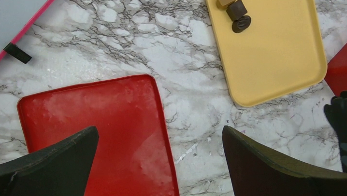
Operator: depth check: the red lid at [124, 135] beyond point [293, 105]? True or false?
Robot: false
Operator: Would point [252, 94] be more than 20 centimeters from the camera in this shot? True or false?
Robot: true
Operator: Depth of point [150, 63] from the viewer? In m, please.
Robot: The depth is 0.342 meters.
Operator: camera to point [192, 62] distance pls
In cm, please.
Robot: Point [192, 62] sits about 36.1 centimeters away.
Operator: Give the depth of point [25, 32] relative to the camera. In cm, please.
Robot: 29.5 centimeters from the camera.
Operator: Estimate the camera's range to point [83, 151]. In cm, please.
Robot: Close to 12.0 centimeters.
